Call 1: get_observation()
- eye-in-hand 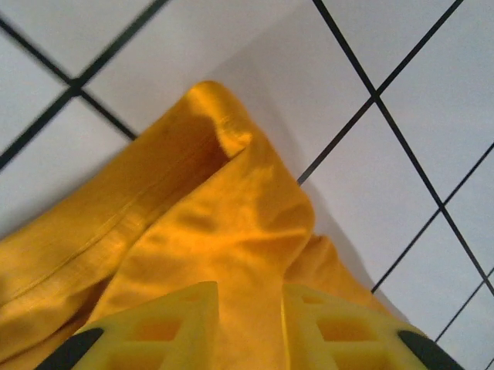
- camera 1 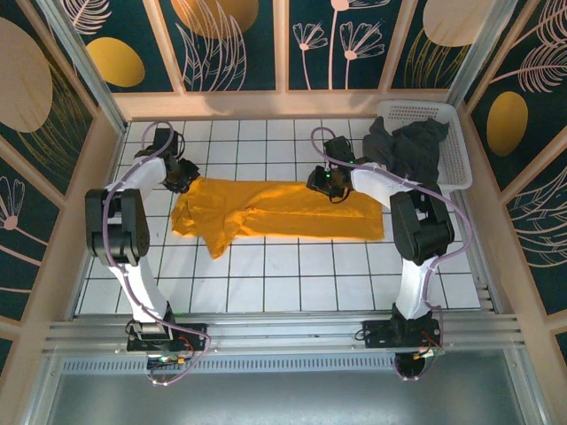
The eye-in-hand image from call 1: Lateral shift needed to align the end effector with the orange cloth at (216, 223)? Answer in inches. Left 0.5 inches
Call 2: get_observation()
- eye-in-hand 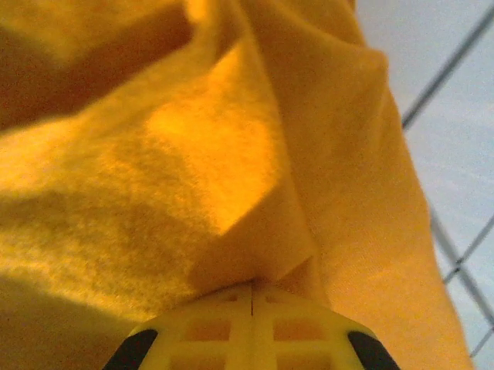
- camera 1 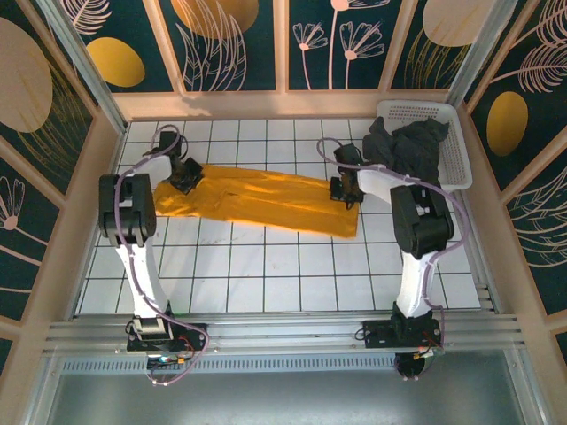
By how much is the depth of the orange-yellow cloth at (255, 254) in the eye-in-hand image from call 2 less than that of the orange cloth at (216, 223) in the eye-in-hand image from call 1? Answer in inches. 1.3 inches
